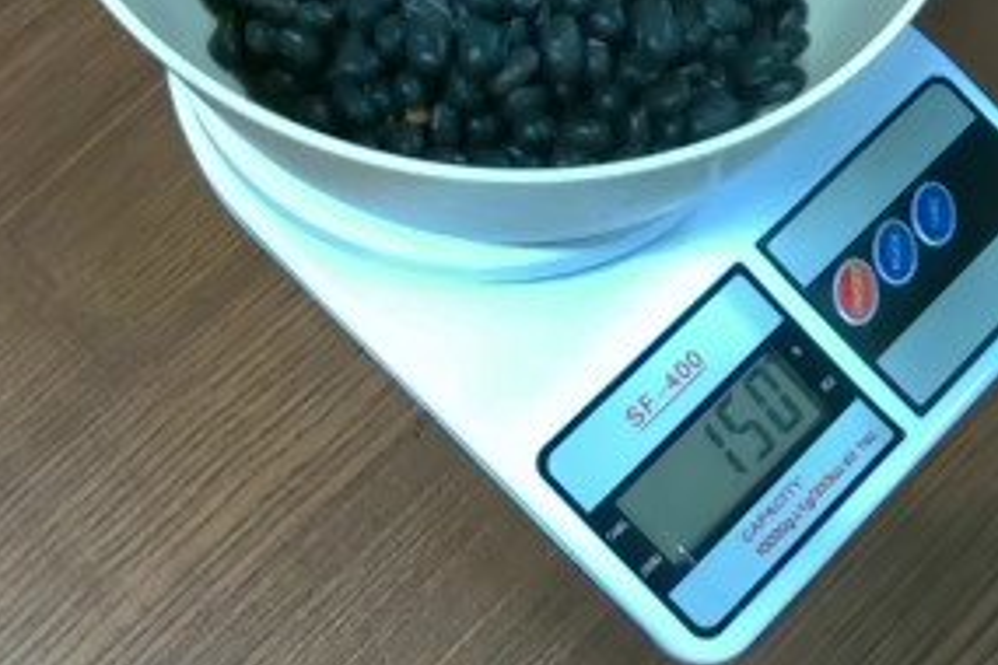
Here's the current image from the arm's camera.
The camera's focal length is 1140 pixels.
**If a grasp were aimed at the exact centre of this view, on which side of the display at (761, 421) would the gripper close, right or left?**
left

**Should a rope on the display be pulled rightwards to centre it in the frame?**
no

